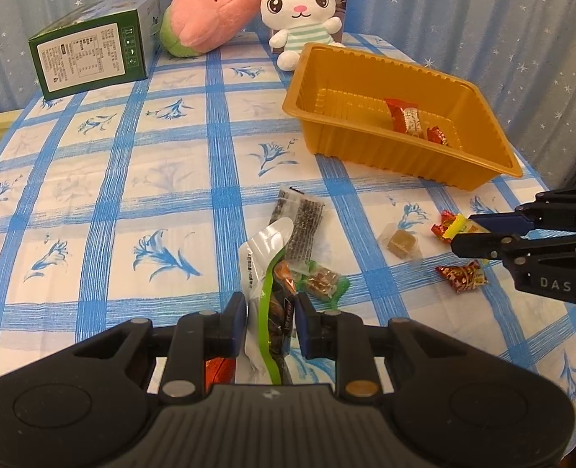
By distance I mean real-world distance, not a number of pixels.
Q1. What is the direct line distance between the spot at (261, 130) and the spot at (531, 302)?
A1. 365 mm

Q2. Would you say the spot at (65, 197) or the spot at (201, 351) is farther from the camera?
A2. the spot at (65, 197)

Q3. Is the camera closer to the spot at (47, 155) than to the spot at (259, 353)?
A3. no

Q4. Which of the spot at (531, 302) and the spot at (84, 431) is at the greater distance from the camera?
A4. the spot at (531, 302)

